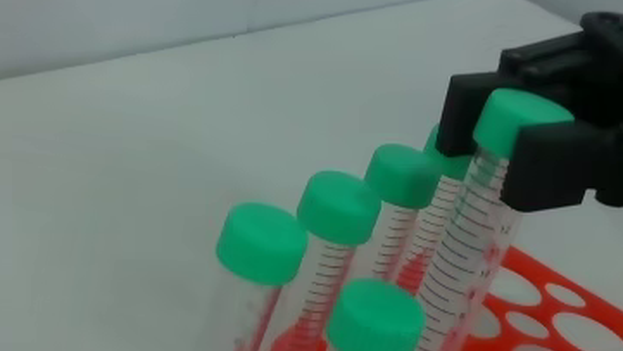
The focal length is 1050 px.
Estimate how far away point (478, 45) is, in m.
0.78
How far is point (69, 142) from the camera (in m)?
0.48
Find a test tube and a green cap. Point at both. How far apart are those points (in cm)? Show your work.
Test tube: at (261, 242), depth ≈ 23.2 cm
Green cap: at (377, 324), depth ≈ 22.0 cm
Difference in the image plane ≈ 3.0 cm
Depth difference = 23.2 − 22.0 = 1.2 cm
Total distance = √(difference in the image plane² + depth difference²) = √(3.0² + 1.2²) = 3.2 cm
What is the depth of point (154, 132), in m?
0.52
